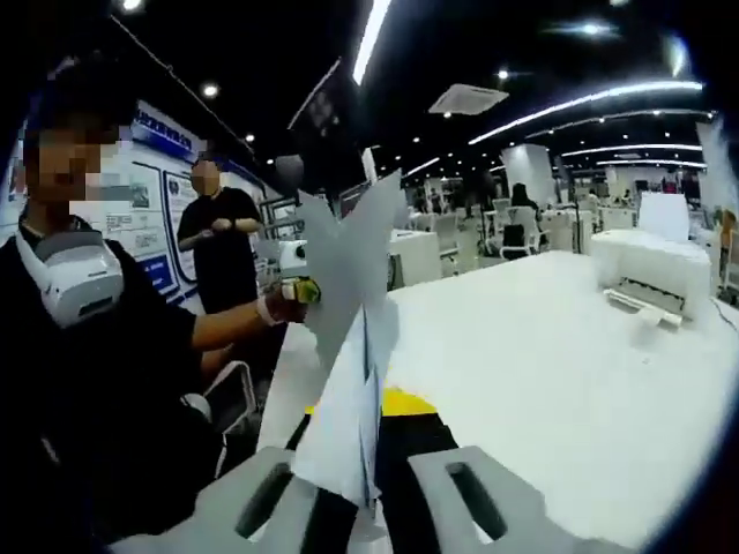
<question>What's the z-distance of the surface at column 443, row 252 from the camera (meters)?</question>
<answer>2.83 meters</answer>
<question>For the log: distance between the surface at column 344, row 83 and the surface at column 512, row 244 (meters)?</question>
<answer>1.98 meters</answer>
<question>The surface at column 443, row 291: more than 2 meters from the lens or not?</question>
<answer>no</answer>
